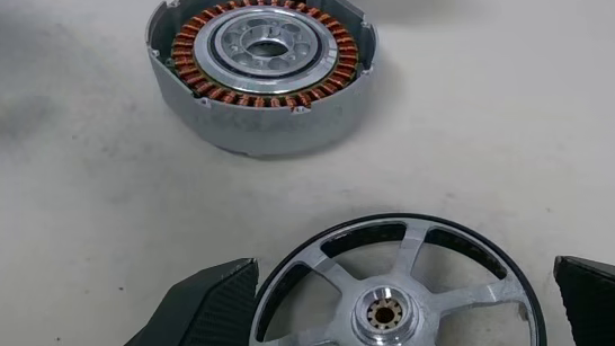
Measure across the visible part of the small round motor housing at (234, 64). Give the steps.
Real size ≈ 8.8 cm
Endpoints: (152, 64), (372, 64)
Apparent size = 372 - 152 = 220 px
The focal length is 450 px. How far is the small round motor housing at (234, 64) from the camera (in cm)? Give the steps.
Distance from the camera = focal length × real size / apparent size = 450 × 8.8 / 220 = 18.0 cm
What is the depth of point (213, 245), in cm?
15.0
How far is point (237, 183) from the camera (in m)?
0.167
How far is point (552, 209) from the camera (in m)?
0.169
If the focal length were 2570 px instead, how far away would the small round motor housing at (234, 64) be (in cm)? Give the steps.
Distance from the camera = focal length × real size / apparent size = 2570 × 8.8 / 220 = 102.8 cm
